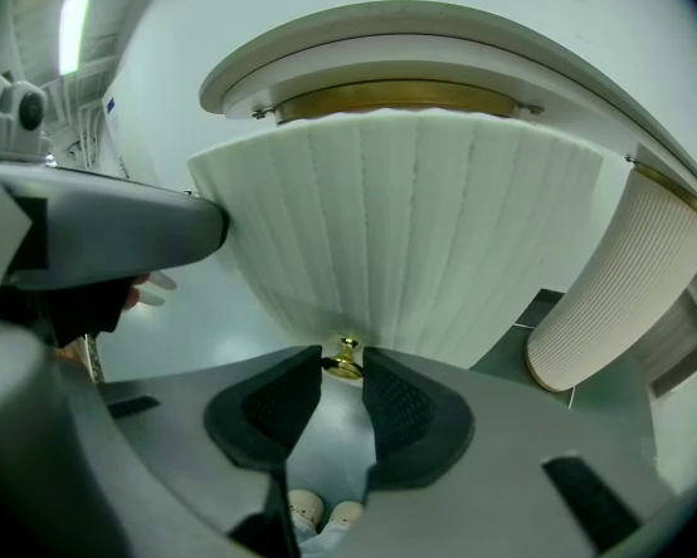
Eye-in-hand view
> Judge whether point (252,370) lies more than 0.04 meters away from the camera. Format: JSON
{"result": true}
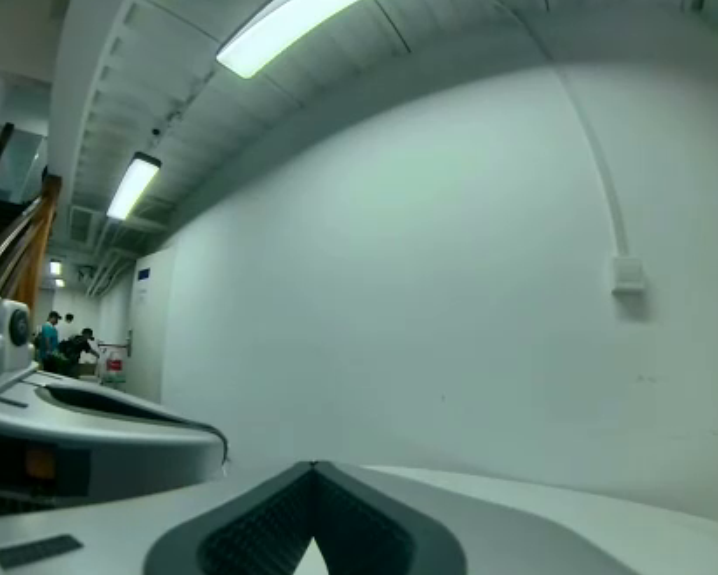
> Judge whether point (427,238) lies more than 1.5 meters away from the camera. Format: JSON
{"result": false}
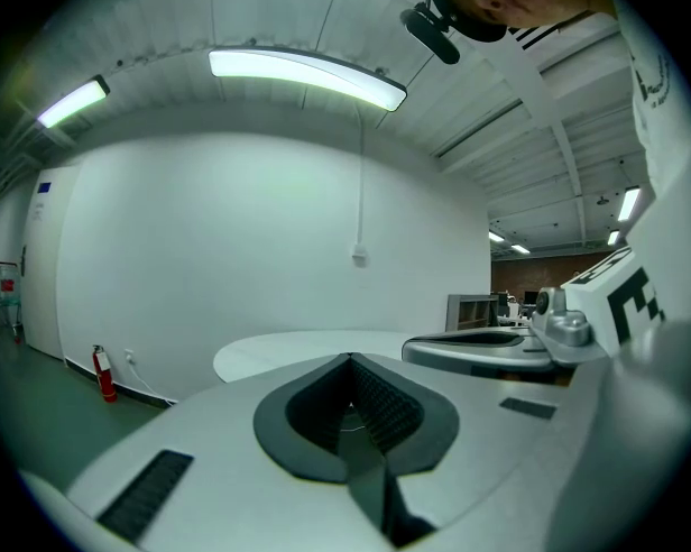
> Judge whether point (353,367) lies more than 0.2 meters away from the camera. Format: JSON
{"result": false}
